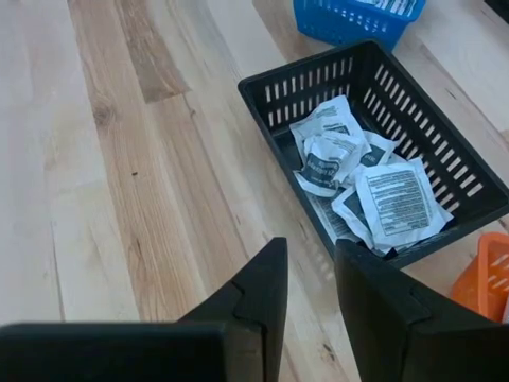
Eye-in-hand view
### does the gripper need to shift right to line up with the black basket at (374, 181)
(yes/no)
Yes.

### How far ahead of your fingertips is the black basket at (374, 181), counting only the way the gripper faces? Give it in cm. Just the number.
12.7

